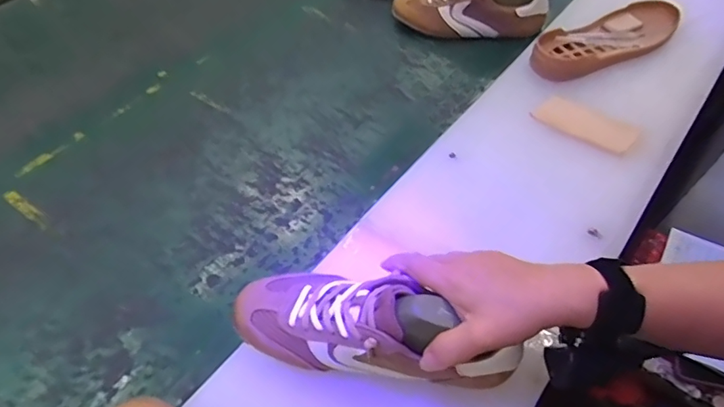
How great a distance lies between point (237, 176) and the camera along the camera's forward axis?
2.242ft

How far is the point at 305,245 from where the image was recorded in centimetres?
59.5

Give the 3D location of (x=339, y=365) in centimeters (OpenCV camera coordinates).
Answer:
(-1.8, 13.5, 42.2)

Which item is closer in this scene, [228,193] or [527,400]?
[527,400]

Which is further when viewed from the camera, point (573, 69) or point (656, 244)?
point (656, 244)

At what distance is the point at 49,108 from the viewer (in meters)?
0.790

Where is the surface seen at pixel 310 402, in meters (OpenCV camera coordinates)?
(-0.042, 0.168, 0.426)

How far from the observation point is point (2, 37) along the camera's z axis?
918 mm

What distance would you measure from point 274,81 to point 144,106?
0.195 metres

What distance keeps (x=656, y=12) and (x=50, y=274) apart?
0.888 metres

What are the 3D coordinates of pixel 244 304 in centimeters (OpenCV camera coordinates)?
(-10.2, 8.9, 44.8)

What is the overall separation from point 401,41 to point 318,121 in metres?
0.231

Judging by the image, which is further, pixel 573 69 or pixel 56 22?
pixel 56 22

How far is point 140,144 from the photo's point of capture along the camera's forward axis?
29.04 inches

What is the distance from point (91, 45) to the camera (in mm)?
894

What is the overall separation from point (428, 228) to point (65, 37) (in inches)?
29.33

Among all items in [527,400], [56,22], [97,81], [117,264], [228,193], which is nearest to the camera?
[527,400]

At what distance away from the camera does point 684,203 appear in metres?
0.808

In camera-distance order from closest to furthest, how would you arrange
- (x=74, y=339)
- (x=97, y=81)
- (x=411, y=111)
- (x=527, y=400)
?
(x=527, y=400) → (x=74, y=339) → (x=411, y=111) → (x=97, y=81)

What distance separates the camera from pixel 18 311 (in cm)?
56.9

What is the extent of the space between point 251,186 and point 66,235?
0.221m

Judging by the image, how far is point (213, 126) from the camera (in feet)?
2.481

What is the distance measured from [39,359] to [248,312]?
0.826 ft
